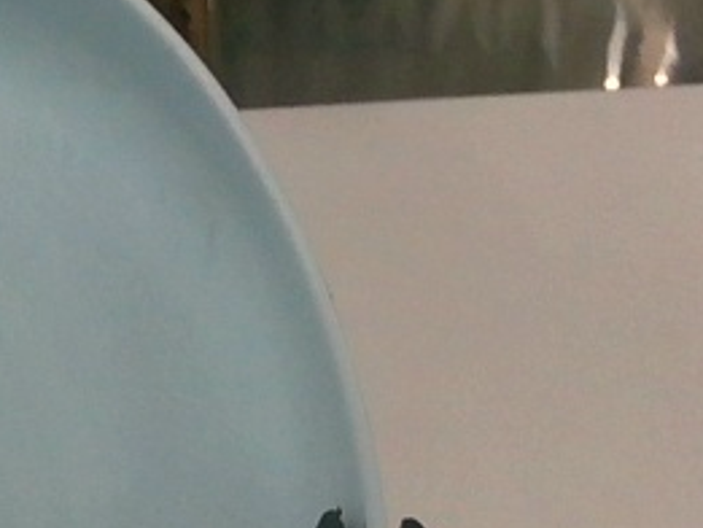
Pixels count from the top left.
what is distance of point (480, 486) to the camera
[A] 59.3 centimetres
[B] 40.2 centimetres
B

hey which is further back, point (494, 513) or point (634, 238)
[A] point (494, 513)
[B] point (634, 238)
B

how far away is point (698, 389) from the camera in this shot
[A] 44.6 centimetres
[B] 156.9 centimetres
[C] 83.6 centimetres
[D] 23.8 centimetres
A

